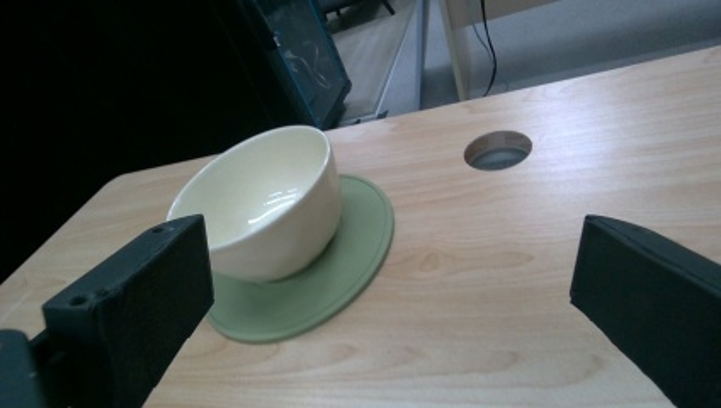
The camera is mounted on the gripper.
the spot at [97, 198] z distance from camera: 51.7cm.
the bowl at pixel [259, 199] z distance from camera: 30.7cm.
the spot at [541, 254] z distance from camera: 20.4cm.
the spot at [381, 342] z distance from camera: 20.1cm.
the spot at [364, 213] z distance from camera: 27.8cm.
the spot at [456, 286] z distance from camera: 20.9cm.
